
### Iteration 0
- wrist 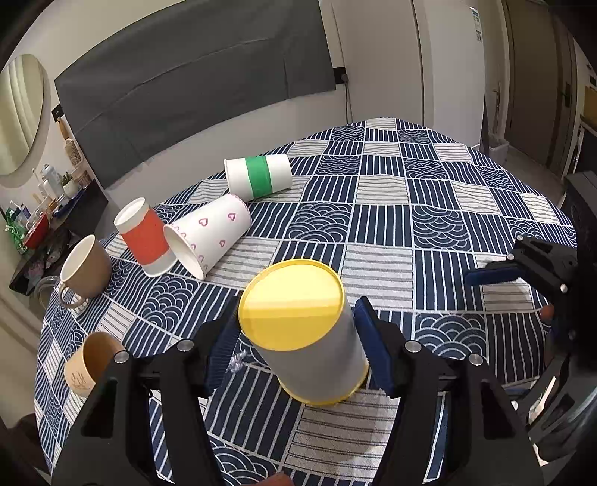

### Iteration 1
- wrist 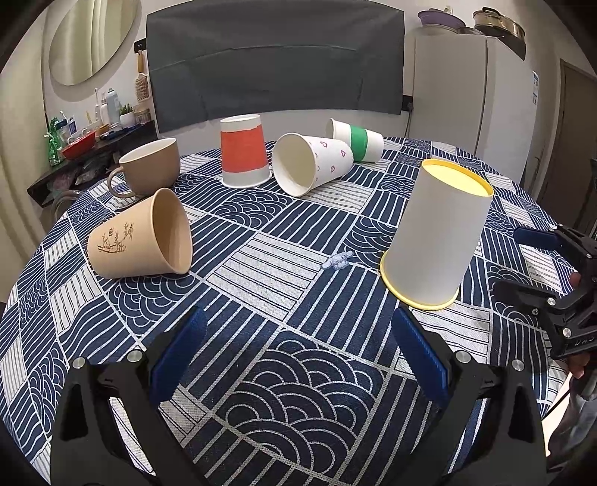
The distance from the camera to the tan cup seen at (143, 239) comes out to 13.3 centimeters.
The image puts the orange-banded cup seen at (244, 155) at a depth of 27.3 centimeters.
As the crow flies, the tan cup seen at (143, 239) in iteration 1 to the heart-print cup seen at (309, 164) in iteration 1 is 19.1 centimeters.
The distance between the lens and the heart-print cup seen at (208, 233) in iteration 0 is 22.6 centimeters.
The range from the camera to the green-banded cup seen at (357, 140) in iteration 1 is 32.8 centimeters.
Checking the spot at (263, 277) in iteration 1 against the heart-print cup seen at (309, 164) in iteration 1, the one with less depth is the spot at (263, 277) in iteration 1.
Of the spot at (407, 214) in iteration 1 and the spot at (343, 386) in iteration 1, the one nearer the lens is the spot at (343, 386) in iteration 1.
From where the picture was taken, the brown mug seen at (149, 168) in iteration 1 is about 26.0 centimeters away.
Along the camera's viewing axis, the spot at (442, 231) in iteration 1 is 11.8 centimeters out.
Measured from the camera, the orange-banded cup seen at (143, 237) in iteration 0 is 24.0 centimeters away.
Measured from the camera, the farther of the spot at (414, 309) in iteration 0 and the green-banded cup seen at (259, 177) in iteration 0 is the green-banded cup seen at (259, 177) in iteration 0.
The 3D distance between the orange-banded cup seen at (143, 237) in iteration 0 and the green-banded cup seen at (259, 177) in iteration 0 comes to 17.4 centimeters.
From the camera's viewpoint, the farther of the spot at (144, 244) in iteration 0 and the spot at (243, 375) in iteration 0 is the spot at (144, 244) in iteration 0.
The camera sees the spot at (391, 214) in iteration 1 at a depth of 24.5 centimeters.
